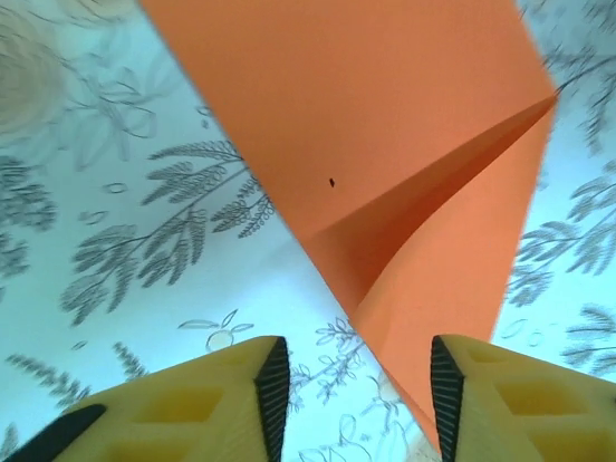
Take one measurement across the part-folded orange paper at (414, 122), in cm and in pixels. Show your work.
Physical size: about 10.7 cm
Edge pixels: (280, 212), (532, 45)
Size in pixels = sqrt((532 - 280)^2 + (212 - 45)^2) = 302 px
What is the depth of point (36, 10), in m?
0.12
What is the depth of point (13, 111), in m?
0.12
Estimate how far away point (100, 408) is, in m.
0.06
